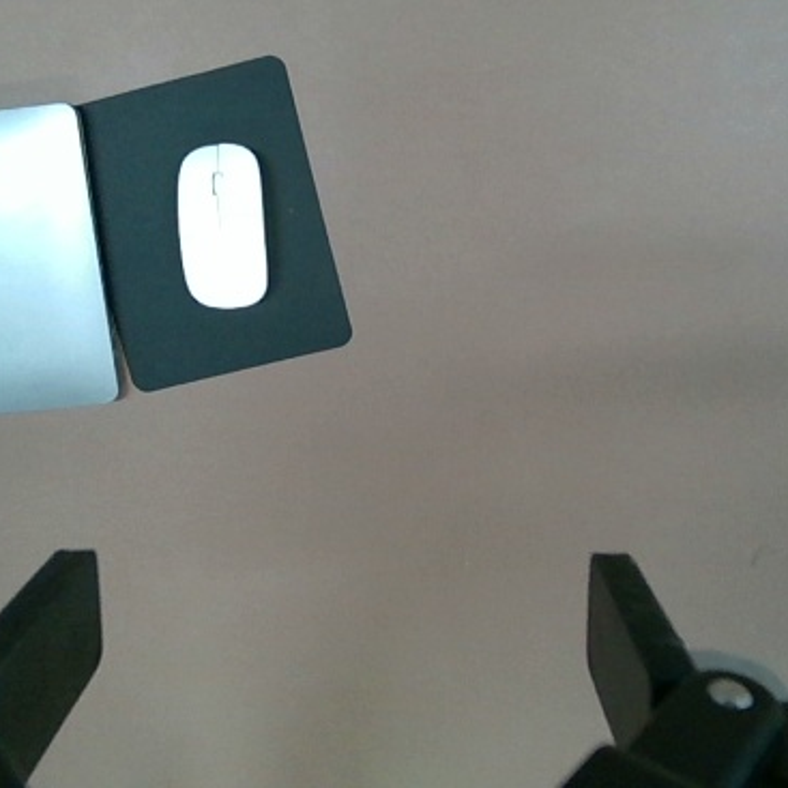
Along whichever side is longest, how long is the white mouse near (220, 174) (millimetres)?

112 mm

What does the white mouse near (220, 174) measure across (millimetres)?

58 mm

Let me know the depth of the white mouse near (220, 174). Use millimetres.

562 mm

